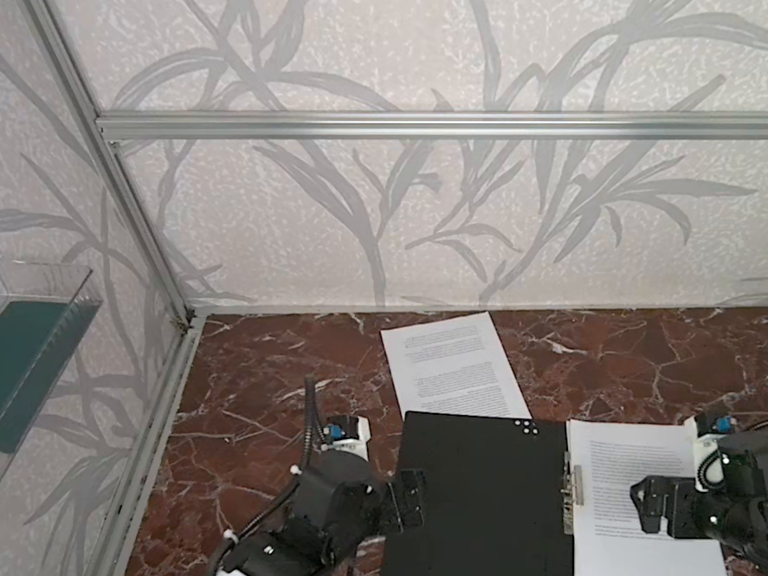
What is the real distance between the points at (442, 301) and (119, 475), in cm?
65.1
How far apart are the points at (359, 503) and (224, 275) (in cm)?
72.8
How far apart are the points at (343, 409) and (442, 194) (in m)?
0.41
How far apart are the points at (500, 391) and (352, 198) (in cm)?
41.7
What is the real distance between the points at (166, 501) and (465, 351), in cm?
55.6
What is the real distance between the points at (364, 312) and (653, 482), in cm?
68.9
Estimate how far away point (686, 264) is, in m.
1.21
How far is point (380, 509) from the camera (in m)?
0.74
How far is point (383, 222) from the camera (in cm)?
112.5
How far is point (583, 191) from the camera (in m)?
1.09
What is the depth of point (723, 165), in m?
1.05
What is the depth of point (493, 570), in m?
0.91
